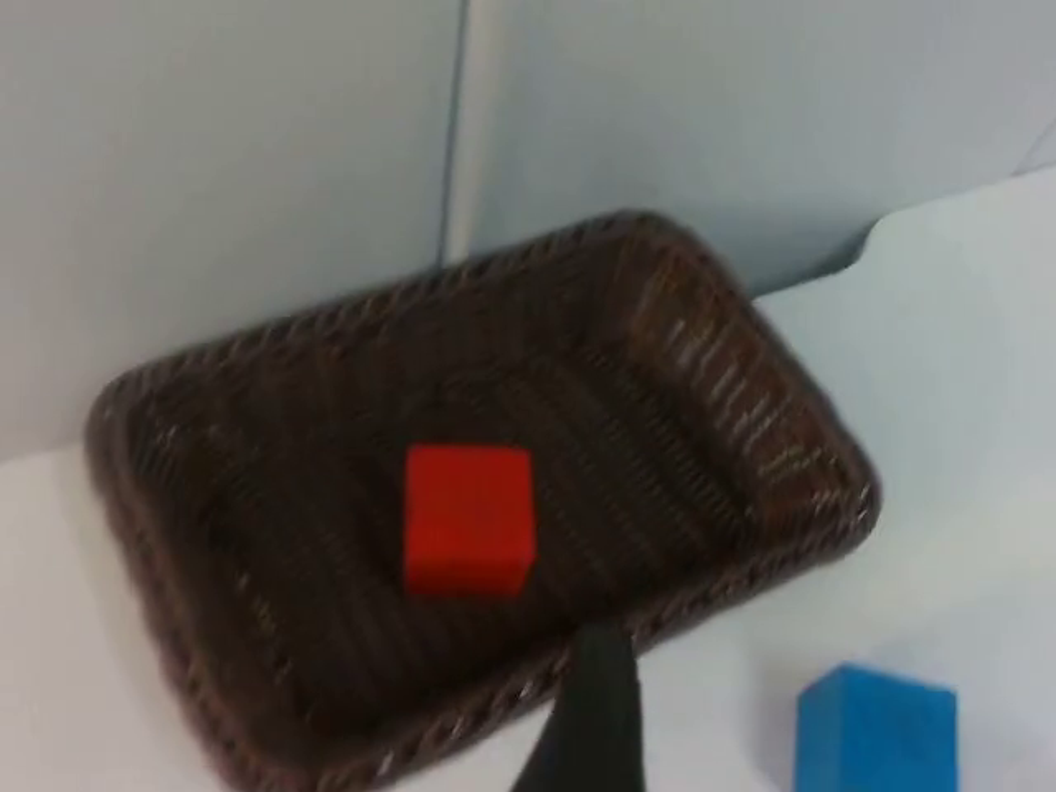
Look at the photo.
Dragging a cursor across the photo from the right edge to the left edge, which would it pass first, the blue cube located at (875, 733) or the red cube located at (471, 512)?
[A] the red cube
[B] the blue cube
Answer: B
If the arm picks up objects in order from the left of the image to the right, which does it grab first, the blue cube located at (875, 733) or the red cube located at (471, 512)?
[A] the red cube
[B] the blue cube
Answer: A
